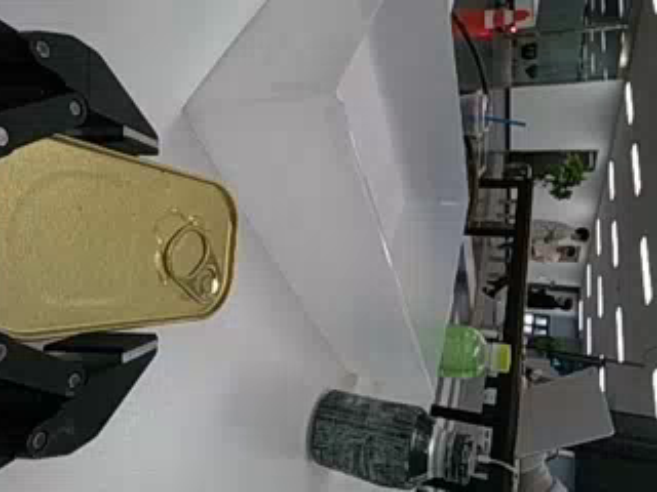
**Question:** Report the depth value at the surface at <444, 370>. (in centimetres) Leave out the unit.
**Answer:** 47.8

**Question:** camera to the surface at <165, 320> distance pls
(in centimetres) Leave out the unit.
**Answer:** 16.4

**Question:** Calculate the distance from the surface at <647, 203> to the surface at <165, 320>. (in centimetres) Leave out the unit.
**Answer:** 732.6

